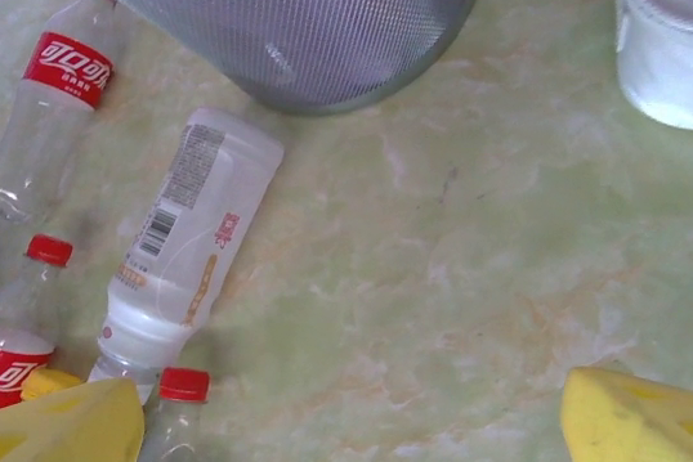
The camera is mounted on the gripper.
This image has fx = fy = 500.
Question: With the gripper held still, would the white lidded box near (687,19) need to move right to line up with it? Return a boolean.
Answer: False

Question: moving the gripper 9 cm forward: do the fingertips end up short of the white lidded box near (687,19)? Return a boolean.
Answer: True

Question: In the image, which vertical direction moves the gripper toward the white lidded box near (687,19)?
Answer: Up.

